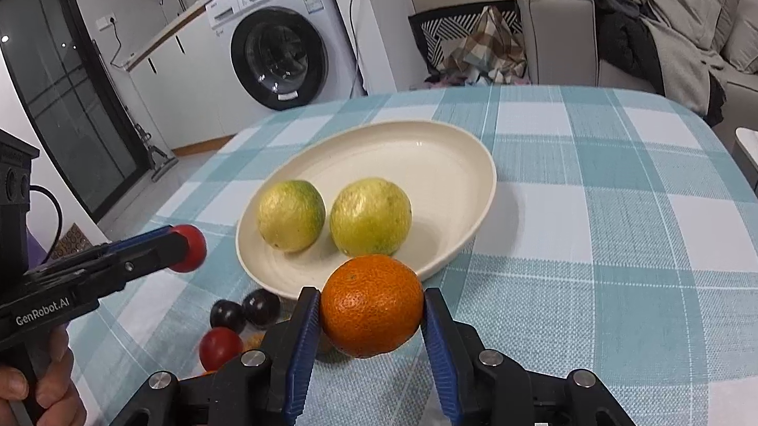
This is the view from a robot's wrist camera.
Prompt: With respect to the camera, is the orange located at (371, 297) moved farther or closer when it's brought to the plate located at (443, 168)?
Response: Farther.

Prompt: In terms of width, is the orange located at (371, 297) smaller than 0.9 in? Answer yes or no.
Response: No.

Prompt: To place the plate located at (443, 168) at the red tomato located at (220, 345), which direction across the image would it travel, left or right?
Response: Left.

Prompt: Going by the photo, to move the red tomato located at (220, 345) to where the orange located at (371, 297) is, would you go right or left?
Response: Right.

